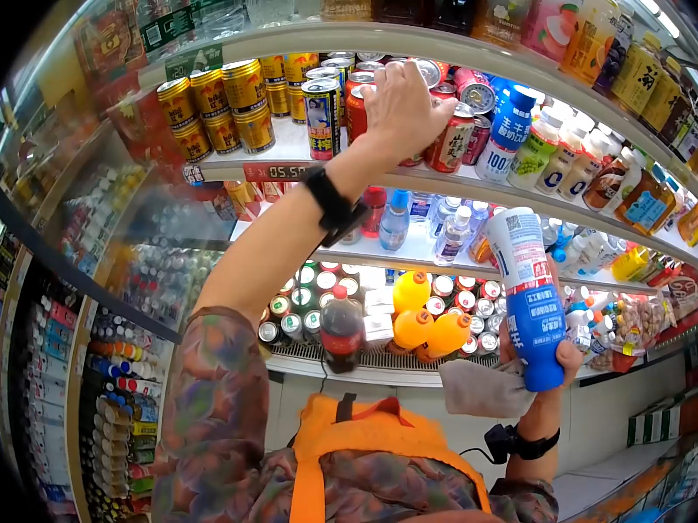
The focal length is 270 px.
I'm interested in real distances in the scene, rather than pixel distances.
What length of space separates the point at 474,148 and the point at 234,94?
400mm

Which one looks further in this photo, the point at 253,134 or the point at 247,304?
the point at 253,134

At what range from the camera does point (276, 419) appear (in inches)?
47.69

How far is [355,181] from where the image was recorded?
235mm

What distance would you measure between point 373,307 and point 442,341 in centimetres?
18.8

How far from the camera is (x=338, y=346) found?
62.2 cm

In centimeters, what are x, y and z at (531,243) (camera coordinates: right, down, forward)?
(16.7, -1.8, 20.5)

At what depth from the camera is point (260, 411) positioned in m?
0.22

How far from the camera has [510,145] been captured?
1.055 feet

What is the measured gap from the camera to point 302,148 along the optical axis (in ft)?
1.47

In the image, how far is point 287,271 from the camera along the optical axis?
0.807 feet

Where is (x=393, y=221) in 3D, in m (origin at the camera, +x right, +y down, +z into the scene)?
(0.097, -0.088, 0.579)

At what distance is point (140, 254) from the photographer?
2.636ft

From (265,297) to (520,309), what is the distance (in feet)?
0.77

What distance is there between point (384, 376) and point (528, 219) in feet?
2.25

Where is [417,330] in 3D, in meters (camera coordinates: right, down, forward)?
(0.161, 0.164, 0.605)

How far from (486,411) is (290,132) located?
550 mm

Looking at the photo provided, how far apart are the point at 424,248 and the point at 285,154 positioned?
1.320 ft

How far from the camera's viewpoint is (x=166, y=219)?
92.6 centimetres
